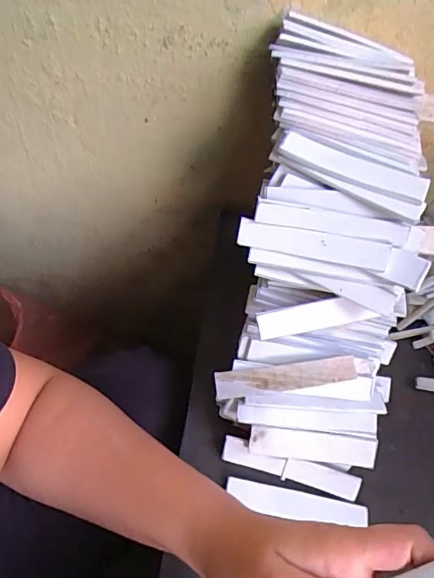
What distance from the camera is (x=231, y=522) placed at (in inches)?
9.84

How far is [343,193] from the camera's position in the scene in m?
0.328

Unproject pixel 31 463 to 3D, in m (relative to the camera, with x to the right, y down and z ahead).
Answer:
(-0.130, 0.122, 0.325)

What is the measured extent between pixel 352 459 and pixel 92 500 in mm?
192

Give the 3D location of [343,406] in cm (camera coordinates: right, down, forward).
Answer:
(9.7, 9.0, 35.7)

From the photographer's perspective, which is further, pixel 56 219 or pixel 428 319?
pixel 56 219

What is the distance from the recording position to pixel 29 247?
2.131ft

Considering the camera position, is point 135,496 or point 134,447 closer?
point 135,496

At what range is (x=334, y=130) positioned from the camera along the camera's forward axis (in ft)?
1.114

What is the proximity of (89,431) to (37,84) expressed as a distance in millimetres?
328

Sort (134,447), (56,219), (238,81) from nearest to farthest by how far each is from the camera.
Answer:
(134,447), (238,81), (56,219)

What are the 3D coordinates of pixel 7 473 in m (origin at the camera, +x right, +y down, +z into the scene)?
(-0.156, 0.138, 0.348)

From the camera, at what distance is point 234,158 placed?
484 mm

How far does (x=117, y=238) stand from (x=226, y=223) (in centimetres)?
15.4

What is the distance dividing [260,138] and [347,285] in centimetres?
19.6

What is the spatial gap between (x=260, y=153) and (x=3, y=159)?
292mm

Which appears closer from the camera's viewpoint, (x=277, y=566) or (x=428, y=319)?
(x=277, y=566)

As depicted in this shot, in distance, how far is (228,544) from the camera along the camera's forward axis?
0.786 feet

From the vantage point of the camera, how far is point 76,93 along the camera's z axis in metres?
0.446

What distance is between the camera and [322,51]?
344mm

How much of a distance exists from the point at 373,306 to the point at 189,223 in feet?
0.968

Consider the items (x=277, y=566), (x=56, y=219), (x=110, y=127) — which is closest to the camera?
(x=277, y=566)

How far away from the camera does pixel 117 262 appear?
2.144 feet
